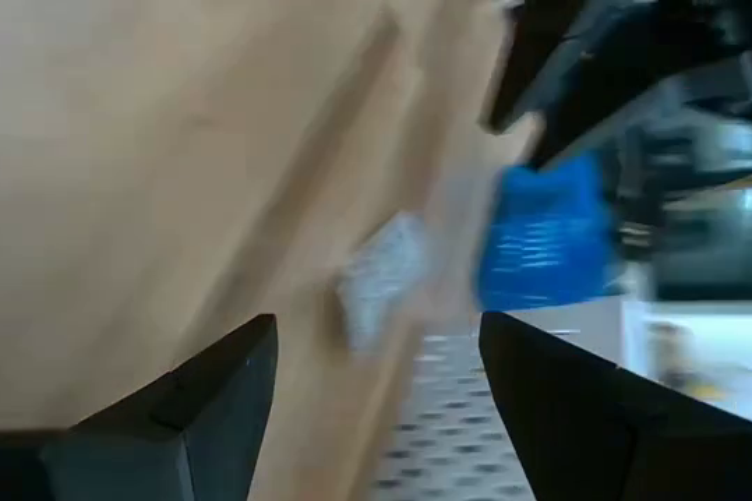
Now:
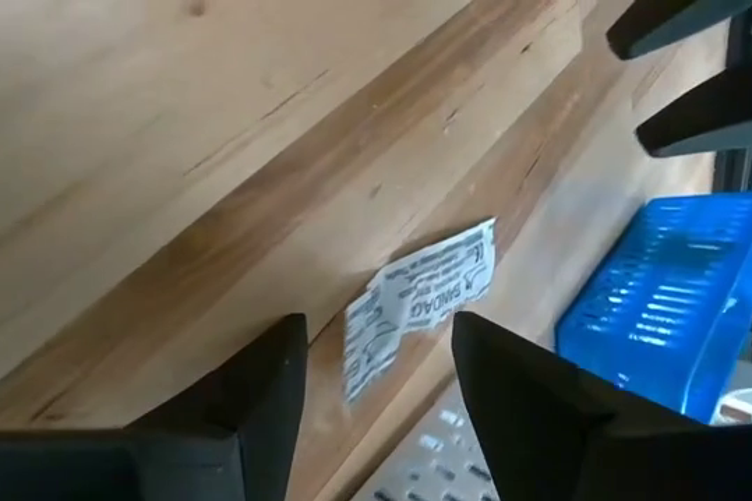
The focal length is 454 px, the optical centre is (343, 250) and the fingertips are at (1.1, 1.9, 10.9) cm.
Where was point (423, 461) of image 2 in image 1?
[433, 373]
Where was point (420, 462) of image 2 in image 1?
[432, 375]
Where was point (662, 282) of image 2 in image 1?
[529, 224]
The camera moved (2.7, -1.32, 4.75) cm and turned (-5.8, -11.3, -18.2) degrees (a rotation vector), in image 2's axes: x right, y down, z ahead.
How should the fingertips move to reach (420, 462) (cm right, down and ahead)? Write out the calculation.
Match in image 1: (432, 375)
Lens distortion: small
Corrected for the turn = (432, 375) rotated by (5.8, 11.3, 18.2) degrees = (486, 369)
Disparity in y = 369 - 462 = -93 px
Pixels from centre = 369 - 250 = 119 px
Depth = (focal length × move down - pixels from centre × move ahead) / disparity = (454 × (-1.32) - 119 × 4.75) / (-93) = (-599.28 - 565.25) / (-93) = -1164.53 / (-93) = 12.5 cm
Right of the camera = (x - centre x) × depth / focal length = (420 - 343) × 12.5 / 454 = 2.1 cm
Down from the camera = (y - centre y) × depth / focal length = (462 - 250) × 12.5 / 454 = 5.8 cm
Offset = (right, down, depth) - fingertips = (2.1, 5.8, 12.5) - (1.1, 1.9, 10.9) = (1.0, 3.9, 1.6) cm
Between the fingers? no
